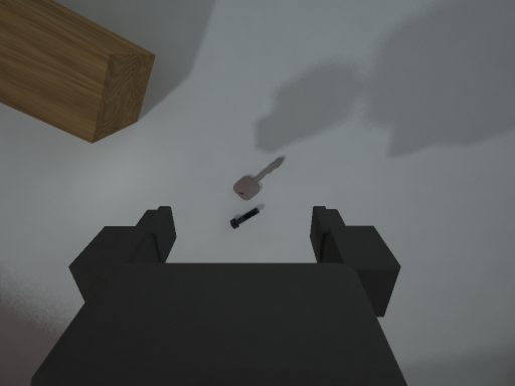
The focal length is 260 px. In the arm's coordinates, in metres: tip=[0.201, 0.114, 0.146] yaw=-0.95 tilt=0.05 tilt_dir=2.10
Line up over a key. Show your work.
Key: pixel (251, 183)
Going straight down, the gripper lands at: (250, 179)
Offset right in the picture ≈ 0.002 m
Offset up in the picture ≈ -0.004 m
Picture right, in the arm's axes = (cos(yaw), sin(yaw)) = (cos(-0.95), sin(-0.95)) = (0.582, -0.813)
Picture up, in the arm's axes = (-sin(yaw), cos(yaw)) = (0.813, 0.582)
Move = offset right × picture right + offset up × picture up = 0.002 × (0.582, -0.813) + (-0.004) × (0.813, 0.582) = (-0.002, -0.004) m
Goal = tip + move = (0.201, 0.114) + (-0.002, -0.004) = (0.199, 0.110) m
Length of the move = √((-0.002)² + (-0.004)²) = 0.004 m
Already lined up (within 0.02 m)? 0.004 < 0.02, so yes
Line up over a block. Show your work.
Block: pixel (69, 69)
Going straight down, the gripper lands at: (250, 179)
Offset right in the picture ≈ -0.092 m
Offset up in the picture ≈ 0.090 m
Picture right, in the arm's axes = (cos(yaw), sin(yaw)) = (cos(-0.95), sin(-0.95)) = (0.582, -0.813)
Picture up, in the arm's axes = (-sin(yaw), cos(yaw)) = (0.813, 0.582)
Move = offset right × picture right + offset up × picture up = -0.092 × (0.582, -0.813) + 0.090 × (0.813, 0.582) = (0.020, 0.127) m
Goal = tip + move = (0.201, 0.114) + (0.020, 0.127) = (0.221, 0.241) m
Length of the move = √(0.020² + 0.127²) = 0.129 m
Already lined up (within 0.02 m)? 0.129 ≥ 0.02, so no
